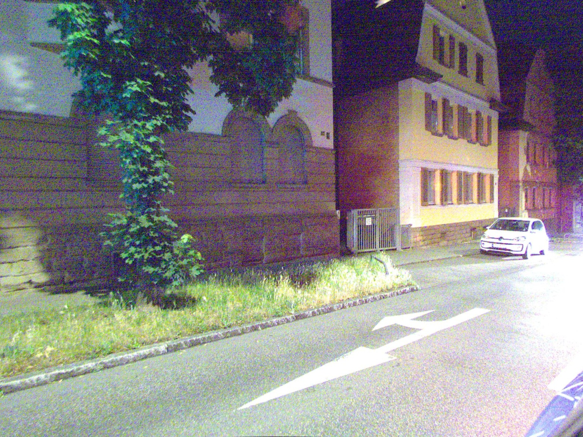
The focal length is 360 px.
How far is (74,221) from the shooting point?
6.62m

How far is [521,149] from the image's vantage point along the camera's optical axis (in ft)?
77.4

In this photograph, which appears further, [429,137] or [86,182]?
[429,137]

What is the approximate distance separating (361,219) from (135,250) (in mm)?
9074

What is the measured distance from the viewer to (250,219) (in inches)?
364

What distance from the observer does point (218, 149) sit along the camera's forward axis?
8.64 meters

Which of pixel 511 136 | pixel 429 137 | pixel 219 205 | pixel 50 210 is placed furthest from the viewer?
pixel 511 136

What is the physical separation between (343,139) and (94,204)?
41.6ft

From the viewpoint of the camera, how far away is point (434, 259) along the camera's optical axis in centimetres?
1198

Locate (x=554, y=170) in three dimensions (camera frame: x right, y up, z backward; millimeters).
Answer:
(20258, 3558, -28604)

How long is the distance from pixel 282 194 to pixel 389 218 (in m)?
7.22

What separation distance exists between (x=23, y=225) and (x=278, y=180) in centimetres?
601

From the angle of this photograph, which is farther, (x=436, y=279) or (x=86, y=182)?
(x=436, y=279)

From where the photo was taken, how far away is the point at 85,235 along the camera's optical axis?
6675 millimetres

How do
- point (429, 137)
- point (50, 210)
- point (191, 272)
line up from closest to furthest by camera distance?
1. point (50, 210)
2. point (191, 272)
3. point (429, 137)

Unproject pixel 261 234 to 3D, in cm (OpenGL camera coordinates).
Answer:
(-81, -40, -949)

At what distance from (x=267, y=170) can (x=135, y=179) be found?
5.24m

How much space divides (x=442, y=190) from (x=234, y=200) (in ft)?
36.2

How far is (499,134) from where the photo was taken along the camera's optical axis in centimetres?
2441

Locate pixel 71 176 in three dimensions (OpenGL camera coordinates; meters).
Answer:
(-4.08, 0.76, -6.57)

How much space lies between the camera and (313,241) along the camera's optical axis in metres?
10.8

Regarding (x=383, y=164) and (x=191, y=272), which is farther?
(x=383, y=164)

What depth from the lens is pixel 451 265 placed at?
10866 mm
